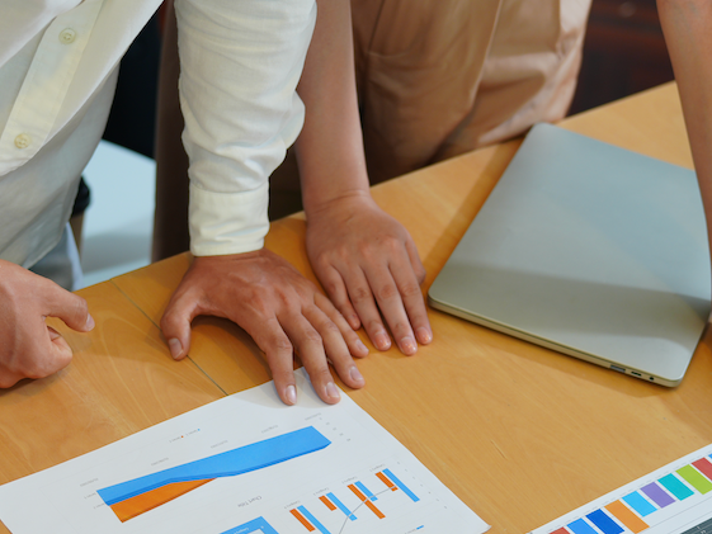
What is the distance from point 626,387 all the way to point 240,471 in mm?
386

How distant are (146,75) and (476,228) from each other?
2.24 ft

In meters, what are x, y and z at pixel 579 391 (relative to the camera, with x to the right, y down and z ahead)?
(0.20, 0.12, 1.17)

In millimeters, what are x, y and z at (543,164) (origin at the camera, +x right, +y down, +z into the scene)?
(205, -112, 1422)

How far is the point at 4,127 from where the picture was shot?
43.8 inches

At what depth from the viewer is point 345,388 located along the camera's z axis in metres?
1.13

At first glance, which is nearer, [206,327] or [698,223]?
[206,327]

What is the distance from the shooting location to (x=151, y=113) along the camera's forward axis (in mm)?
1845

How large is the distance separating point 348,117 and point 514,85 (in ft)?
0.96

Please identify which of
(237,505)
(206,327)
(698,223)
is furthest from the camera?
(698,223)

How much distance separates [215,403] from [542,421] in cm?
29

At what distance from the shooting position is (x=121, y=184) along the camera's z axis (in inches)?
93.2

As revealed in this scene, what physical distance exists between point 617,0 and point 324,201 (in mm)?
2335

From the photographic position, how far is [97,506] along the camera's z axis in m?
0.96

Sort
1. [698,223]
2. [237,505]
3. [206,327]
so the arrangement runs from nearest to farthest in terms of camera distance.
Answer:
[237,505] → [206,327] → [698,223]

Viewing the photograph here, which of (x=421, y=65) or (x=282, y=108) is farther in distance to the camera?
(x=421, y=65)

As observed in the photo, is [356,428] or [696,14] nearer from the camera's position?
[356,428]

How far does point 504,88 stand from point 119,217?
97 centimetres

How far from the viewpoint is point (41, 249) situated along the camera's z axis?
1.32 m

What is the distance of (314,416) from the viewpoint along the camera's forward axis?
1085 mm

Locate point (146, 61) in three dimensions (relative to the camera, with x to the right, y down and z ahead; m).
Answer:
(-0.30, -0.29, 1.77)

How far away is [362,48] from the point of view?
1.51m

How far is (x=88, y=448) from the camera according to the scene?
1.02 metres
